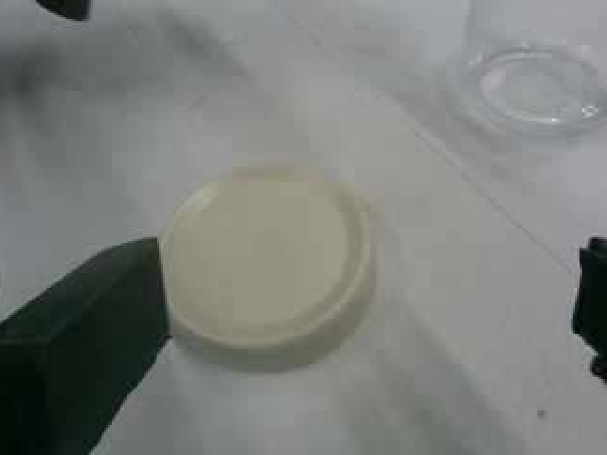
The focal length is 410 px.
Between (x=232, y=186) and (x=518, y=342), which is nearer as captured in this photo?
(x=518, y=342)

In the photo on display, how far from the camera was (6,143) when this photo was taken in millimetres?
234

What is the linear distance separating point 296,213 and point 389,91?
105mm

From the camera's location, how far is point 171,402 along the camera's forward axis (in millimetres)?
146

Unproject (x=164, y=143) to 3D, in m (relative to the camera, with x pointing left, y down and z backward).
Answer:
(0.072, -0.044, -0.221)

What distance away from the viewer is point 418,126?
20.6 cm

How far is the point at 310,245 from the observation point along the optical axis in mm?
152

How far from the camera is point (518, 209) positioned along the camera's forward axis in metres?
0.171

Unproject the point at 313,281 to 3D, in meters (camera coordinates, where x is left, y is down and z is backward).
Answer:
(-0.004, 0.019, -0.144)

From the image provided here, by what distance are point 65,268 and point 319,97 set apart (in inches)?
5.86

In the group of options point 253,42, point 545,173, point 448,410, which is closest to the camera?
point 448,410

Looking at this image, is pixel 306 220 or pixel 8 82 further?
pixel 8 82

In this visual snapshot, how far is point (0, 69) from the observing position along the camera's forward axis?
27.5 cm

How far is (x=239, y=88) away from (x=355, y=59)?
0.070m

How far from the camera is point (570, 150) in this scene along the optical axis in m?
0.185

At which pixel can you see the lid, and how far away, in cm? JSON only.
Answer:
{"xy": [268, 262], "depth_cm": 15.1}

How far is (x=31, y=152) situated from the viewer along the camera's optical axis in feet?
0.749

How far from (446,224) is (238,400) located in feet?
0.350
